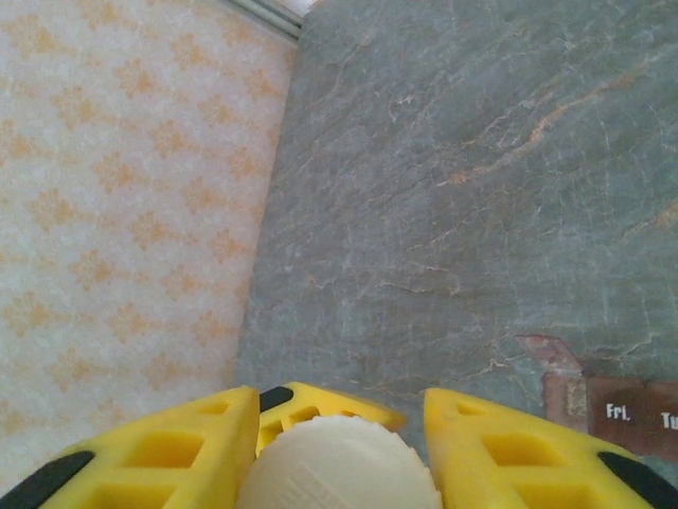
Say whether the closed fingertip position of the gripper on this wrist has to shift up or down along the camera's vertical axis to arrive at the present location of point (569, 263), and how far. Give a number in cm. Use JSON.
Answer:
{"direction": "up", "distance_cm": 2.7}

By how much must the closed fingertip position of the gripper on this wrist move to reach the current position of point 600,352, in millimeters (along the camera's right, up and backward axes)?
(162, -29, -166)

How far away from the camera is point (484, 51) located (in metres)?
0.375

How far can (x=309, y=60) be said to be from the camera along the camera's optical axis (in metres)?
0.648

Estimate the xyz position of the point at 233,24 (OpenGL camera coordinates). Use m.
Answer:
(-0.182, 0.375, -0.683)

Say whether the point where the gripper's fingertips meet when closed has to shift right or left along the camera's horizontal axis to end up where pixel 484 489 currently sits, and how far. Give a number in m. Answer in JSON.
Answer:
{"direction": "right", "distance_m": 0.019}

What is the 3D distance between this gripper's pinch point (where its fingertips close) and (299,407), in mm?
48

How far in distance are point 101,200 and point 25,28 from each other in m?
0.230

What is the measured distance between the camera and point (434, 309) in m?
0.367

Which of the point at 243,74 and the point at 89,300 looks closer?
the point at 89,300

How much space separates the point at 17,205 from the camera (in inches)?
20.91

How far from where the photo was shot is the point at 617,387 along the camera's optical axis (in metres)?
0.229

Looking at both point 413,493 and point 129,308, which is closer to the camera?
point 413,493

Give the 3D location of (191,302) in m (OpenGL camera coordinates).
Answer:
(-0.247, -0.084, -0.671)

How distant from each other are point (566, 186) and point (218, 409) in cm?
29.4

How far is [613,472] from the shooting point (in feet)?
0.191

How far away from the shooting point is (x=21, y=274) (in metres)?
0.539

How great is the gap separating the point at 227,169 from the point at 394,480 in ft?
2.217

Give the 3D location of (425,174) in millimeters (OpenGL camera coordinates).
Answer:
(80, 75, -406)

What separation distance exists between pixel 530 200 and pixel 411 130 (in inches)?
6.43

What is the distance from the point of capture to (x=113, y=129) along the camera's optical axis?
0.591 metres

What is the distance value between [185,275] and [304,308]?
0.803 ft

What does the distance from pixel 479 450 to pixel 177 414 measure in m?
0.053

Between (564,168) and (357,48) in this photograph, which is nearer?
(564,168)

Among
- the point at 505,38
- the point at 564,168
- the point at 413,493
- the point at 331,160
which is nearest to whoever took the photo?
the point at 413,493

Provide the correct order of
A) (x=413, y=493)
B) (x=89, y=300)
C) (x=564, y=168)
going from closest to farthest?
(x=413, y=493)
(x=564, y=168)
(x=89, y=300)

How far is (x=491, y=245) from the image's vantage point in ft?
1.099
